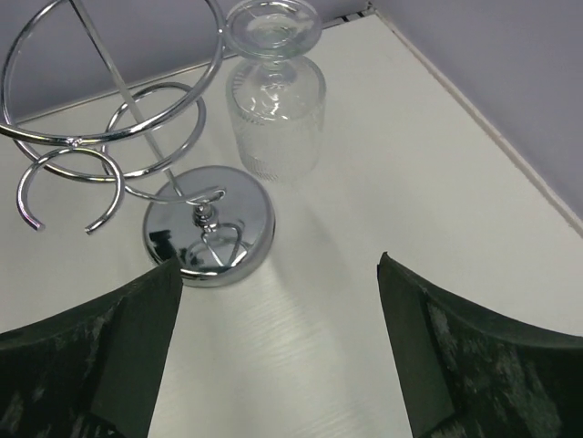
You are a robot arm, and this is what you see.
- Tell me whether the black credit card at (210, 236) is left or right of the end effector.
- I don't see any black credit card in this image.
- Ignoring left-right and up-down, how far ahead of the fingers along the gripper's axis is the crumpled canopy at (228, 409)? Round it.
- The camera can't see the crumpled canopy from here.
